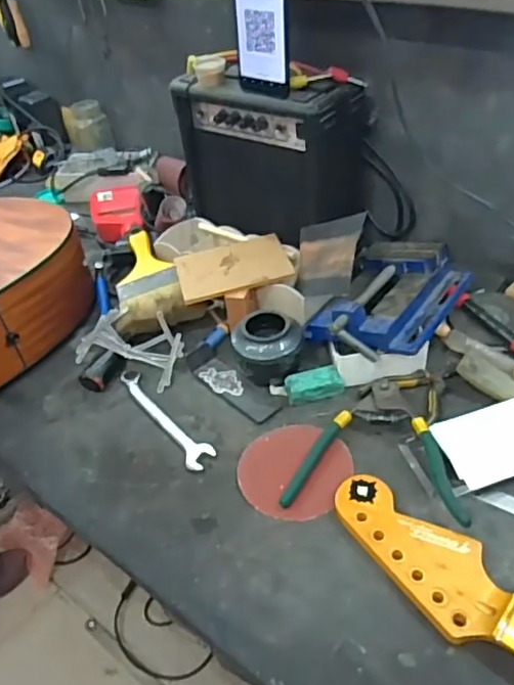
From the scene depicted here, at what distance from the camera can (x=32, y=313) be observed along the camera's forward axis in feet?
2.52

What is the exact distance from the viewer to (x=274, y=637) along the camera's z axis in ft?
1.63

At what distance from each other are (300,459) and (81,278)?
1.409 ft

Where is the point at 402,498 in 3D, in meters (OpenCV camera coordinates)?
(0.144, 0.154, 0.590)

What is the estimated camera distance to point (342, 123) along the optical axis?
0.73m

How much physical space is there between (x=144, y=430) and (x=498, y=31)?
1.977 feet

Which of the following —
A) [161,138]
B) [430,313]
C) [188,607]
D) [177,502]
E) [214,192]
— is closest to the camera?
[188,607]

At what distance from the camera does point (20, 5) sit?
3.816 ft

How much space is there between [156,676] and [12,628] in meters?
0.34

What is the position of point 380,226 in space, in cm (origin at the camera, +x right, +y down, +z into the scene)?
(18.5, -17.3, 88.9)

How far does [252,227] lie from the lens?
0.87 m

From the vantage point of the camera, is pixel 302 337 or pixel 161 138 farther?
pixel 161 138

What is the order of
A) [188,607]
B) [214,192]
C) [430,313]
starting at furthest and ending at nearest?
[214,192] → [430,313] → [188,607]

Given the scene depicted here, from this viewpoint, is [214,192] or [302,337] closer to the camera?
[302,337]

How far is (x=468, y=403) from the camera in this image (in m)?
0.67

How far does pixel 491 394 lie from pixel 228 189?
45.7 centimetres

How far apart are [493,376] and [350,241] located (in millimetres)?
224

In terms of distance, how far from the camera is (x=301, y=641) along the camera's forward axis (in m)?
0.49

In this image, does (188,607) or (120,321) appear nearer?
(188,607)

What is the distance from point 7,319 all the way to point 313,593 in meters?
0.48

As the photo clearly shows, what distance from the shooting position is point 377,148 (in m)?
0.83

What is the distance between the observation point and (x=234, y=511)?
23.49 inches

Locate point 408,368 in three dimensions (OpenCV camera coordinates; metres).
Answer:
(0.177, 0.031, 0.698)
